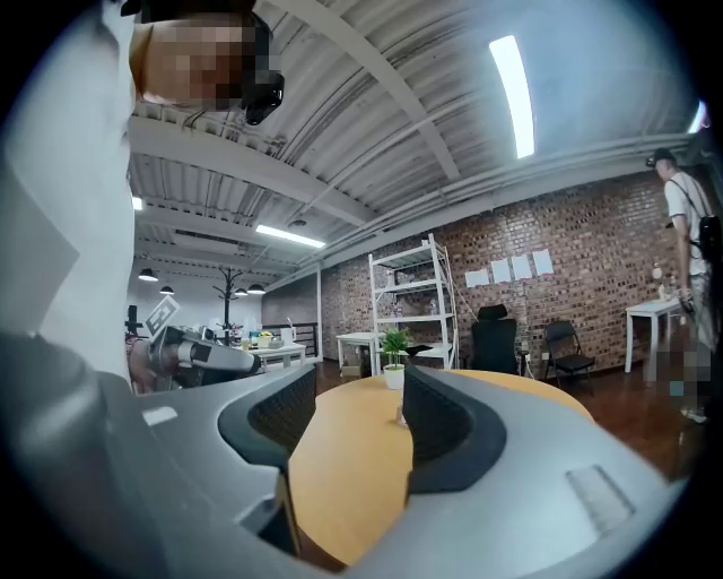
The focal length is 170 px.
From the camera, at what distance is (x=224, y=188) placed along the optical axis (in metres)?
1.99

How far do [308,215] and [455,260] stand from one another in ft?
8.90

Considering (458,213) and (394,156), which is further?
(458,213)

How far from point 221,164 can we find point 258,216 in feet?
5.42

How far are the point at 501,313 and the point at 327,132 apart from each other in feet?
9.44

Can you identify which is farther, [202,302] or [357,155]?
[202,302]

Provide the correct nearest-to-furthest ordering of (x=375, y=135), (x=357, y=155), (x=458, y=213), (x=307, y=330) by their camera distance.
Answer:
1. (x=375, y=135)
2. (x=357, y=155)
3. (x=458, y=213)
4. (x=307, y=330)

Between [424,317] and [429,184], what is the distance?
206.8 cm

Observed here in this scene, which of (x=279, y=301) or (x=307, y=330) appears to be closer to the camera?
(x=307, y=330)

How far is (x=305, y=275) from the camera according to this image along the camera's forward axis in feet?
16.51

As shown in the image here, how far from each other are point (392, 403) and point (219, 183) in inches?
126.91

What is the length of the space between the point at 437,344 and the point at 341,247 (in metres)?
2.68

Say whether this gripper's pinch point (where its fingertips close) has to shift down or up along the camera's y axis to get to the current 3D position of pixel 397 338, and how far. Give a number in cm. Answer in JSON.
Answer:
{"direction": "down", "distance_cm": 21.4}

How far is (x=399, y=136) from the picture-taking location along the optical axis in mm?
1260

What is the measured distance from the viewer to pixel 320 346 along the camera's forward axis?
13.729 feet

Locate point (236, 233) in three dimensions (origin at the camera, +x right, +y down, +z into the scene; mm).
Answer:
(-2509, -1010, 2930)

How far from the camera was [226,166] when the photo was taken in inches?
52.63

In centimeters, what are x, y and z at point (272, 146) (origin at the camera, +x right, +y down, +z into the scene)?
(-104.2, -162.6, 156.1)

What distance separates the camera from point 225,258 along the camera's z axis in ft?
13.05

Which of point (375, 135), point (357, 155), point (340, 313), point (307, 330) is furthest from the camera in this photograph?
point (307, 330)

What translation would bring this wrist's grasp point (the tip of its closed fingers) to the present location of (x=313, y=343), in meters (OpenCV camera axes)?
(-1.258, 1.553, 4.229)

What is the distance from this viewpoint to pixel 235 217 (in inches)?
108.64

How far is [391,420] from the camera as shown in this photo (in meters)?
0.48

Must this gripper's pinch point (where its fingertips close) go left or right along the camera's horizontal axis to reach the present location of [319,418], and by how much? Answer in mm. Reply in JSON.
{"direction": "left", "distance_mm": 143}

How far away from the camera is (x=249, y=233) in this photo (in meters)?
3.11

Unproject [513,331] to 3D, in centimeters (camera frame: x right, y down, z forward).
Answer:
(167.7, 53.3, 145.9)

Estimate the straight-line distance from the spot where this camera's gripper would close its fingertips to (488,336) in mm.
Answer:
2202
